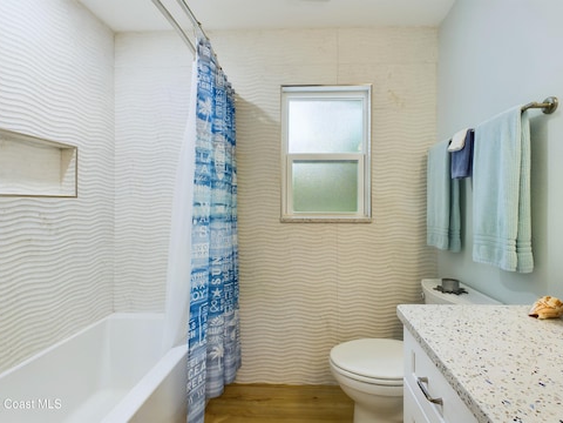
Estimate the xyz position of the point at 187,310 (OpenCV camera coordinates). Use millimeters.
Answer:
(-436, 464, 1559)

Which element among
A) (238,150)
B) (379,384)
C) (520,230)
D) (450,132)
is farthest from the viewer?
(238,150)

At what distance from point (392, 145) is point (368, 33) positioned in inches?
27.2

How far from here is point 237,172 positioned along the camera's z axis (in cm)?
204

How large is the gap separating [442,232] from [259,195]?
106cm

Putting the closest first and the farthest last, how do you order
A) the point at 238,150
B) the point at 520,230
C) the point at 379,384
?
the point at 520,230
the point at 379,384
the point at 238,150

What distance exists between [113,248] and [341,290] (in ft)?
4.72

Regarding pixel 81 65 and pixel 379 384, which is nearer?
pixel 379 384

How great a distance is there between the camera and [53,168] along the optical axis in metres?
1.79

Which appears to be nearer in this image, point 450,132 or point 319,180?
point 450,132

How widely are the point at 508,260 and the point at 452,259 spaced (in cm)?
66

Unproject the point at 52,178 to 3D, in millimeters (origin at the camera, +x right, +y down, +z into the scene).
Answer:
(-1180, -173, 1775)

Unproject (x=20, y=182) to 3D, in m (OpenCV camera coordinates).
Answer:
(-1.21, -0.13, 1.61)

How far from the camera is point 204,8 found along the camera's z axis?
1846mm

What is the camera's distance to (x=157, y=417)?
1287mm

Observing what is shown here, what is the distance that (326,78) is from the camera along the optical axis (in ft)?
6.52

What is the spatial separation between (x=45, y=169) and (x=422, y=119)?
2.09 m

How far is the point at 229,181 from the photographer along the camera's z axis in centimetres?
182

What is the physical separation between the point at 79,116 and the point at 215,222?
101cm

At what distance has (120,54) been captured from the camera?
2.11 meters

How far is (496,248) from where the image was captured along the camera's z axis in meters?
1.17

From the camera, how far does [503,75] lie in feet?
4.19
